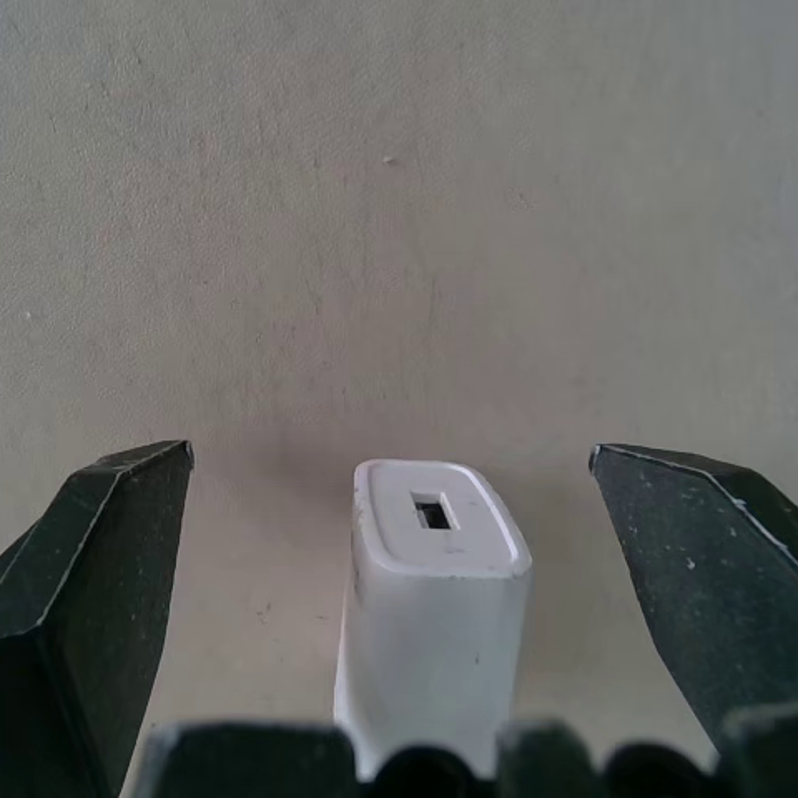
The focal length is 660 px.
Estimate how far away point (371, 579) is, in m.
0.09
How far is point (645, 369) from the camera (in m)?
0.12
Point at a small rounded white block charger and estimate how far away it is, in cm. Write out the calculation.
Position in the image: (443, 566)
Edge pixels: (343, 615), (522, 631)
Span in pixels = √((522 − 343)² + (631 − 615)²) = 180 px
Real span ≈ 2.6 cm
Depth = focal length × real span / span in pixels = 660 × 2.6 / 180 = 9.5 cm
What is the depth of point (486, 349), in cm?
11.9
